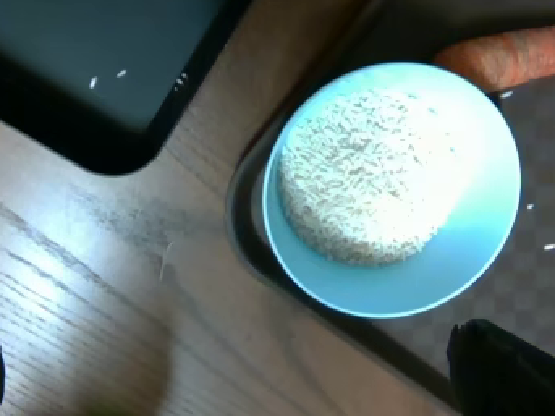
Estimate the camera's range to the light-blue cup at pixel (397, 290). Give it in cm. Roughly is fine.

Close to 26 centimeters.

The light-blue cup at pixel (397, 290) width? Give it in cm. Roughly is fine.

12 centimeters, roughly.

